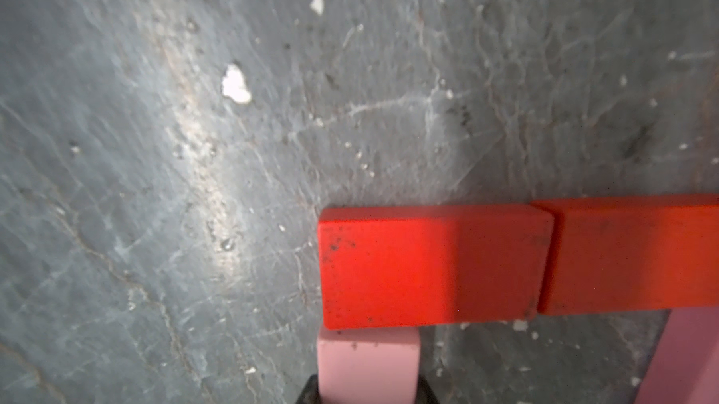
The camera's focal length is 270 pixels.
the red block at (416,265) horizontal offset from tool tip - 0.5 in right
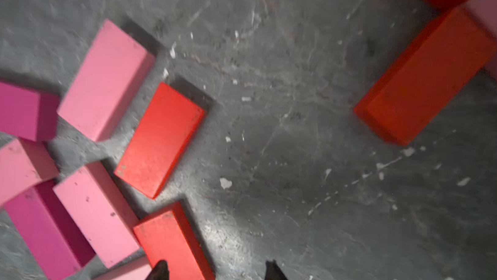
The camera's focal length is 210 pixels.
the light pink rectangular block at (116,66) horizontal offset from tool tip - 2.3 in left
